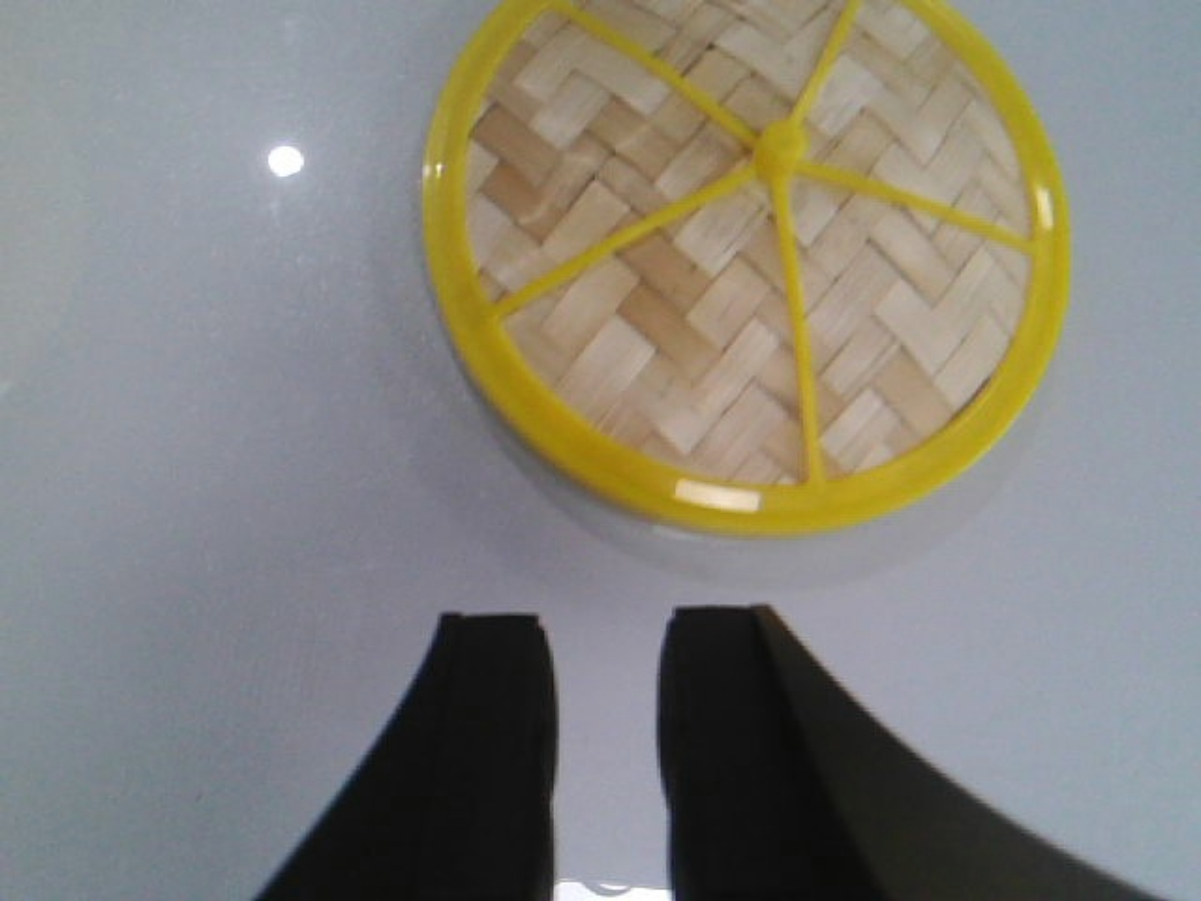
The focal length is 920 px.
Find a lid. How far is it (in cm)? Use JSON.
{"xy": [747, 256], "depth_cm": 28.4}
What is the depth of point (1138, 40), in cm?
37.1
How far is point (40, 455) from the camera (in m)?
0.281
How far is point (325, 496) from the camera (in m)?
0.287
